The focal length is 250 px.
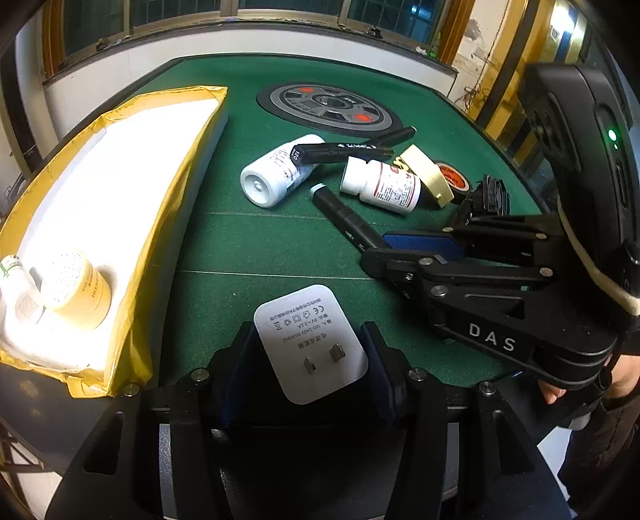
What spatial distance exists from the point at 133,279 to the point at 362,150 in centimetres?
19.1

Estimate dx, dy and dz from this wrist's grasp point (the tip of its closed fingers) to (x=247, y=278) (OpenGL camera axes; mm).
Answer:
(-35, 26, -9)

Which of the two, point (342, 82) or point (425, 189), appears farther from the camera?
point (342, 82)

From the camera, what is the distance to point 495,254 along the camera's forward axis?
4.39 inches

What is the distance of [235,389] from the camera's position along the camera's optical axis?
76 mm

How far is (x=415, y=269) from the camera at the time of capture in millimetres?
115

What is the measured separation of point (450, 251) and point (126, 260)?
20.1 centimetres

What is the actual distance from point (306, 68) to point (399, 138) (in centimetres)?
36.5

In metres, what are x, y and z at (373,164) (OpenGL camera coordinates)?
(0.048, 0.074, -0.168)

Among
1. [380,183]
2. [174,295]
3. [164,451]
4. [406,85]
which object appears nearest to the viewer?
[164,451]

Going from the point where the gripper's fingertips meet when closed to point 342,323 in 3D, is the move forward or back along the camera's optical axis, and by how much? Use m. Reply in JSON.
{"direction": "back", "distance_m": 0.025}

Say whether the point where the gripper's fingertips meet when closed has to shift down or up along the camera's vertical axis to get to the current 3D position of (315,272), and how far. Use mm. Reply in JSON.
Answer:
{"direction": "up", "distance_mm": 30}

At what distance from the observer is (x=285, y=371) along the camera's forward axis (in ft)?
0.31

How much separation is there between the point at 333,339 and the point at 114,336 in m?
0.09

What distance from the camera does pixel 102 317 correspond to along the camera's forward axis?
0.331 feet

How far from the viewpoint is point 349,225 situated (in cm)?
15.8

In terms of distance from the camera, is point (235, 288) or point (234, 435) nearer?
point (234, 435)

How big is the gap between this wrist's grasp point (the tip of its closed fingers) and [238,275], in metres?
0.05

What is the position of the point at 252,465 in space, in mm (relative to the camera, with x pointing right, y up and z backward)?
(-26, -94, -84)

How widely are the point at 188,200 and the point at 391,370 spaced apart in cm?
14.1

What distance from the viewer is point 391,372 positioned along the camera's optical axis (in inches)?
2.95

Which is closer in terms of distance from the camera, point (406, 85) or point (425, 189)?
point (425, 189)

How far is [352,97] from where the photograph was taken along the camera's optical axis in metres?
0.34

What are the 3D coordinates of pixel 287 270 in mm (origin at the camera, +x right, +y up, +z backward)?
(-12, -4, -147)

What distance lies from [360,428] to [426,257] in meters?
0.09

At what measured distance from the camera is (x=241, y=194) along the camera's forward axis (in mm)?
175

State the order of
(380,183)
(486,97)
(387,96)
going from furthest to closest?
(486,97) > (387,96) > (380,183)
